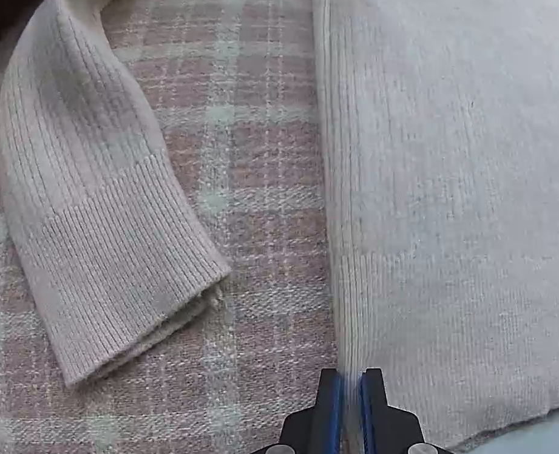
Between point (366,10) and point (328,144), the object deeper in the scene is point (366,10).
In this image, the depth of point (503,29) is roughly 20.3cm.
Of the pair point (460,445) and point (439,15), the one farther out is point (439,15).
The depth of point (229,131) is 15.1cm.
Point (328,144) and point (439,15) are 13.0cm apart.
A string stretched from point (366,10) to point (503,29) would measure 11.5cm.
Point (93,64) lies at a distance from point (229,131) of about 7.0cm.
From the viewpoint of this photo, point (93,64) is 13.7cm away.
